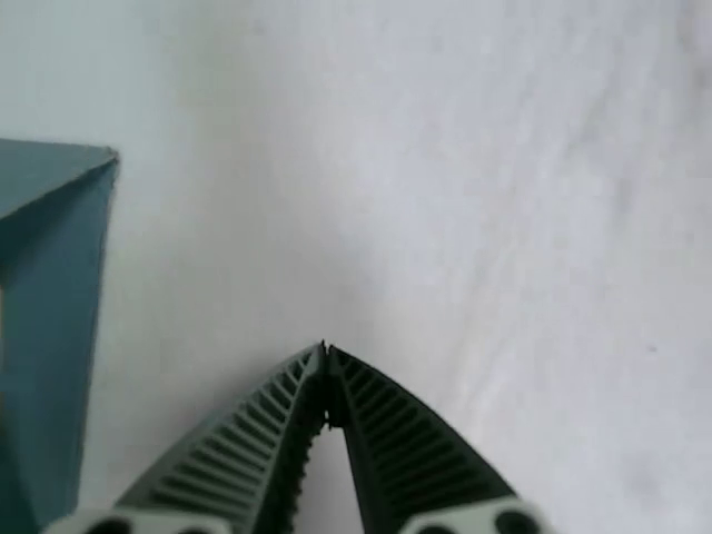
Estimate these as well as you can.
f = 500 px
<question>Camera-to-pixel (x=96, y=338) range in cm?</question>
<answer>17.0</answer>
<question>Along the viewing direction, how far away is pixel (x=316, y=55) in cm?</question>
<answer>15.3</answer>
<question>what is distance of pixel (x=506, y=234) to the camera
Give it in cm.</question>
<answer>13.6</answer>
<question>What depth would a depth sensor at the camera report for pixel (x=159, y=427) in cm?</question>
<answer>16.2</answer>
